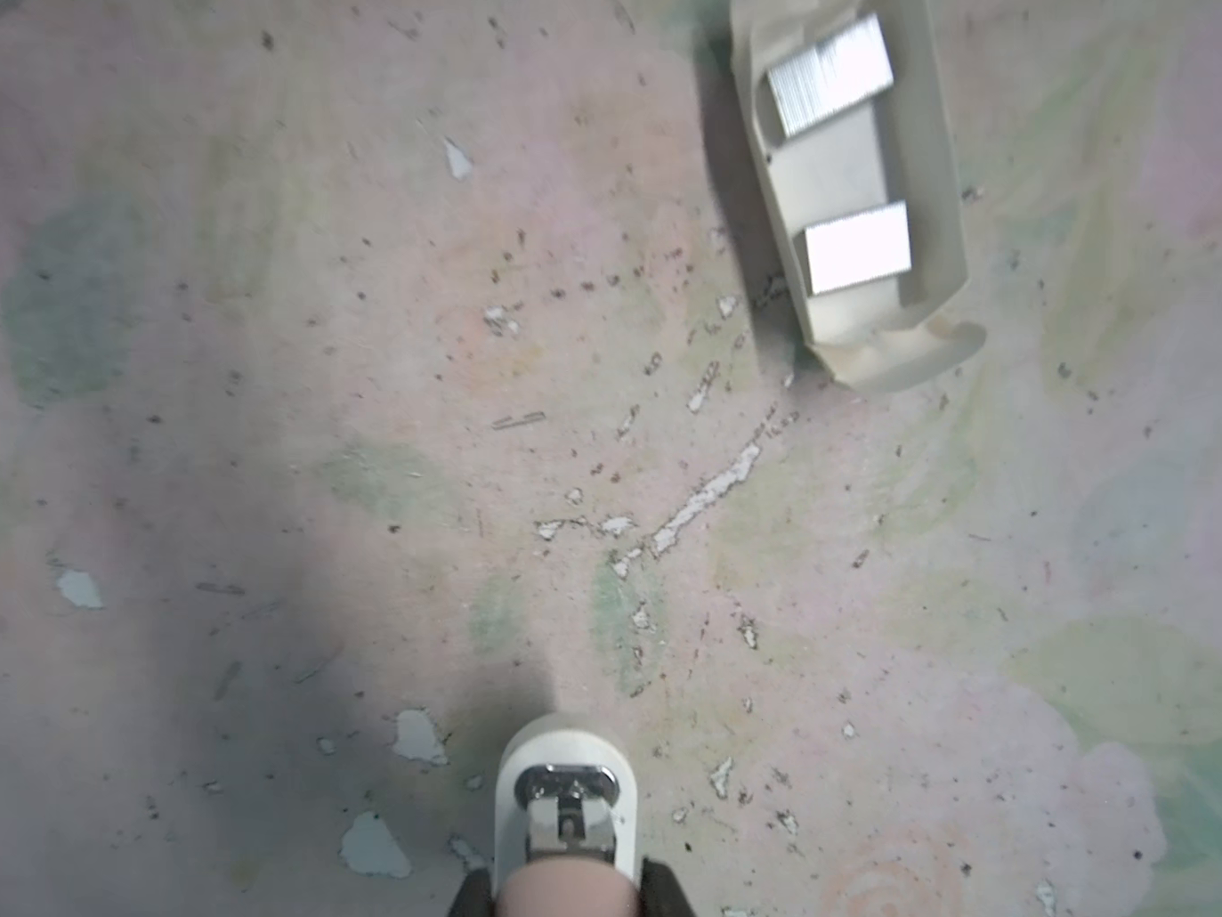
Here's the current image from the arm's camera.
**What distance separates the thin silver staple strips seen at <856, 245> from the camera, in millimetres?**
It's roughly 122 mm from the lens.

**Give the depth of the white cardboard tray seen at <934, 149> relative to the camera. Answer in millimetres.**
Roughly 121 mm.

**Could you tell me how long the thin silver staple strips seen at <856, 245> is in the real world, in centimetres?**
Maybe 2.1 cm.

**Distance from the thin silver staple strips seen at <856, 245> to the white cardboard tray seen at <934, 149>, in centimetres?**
Around 2.3 cm, point to point.

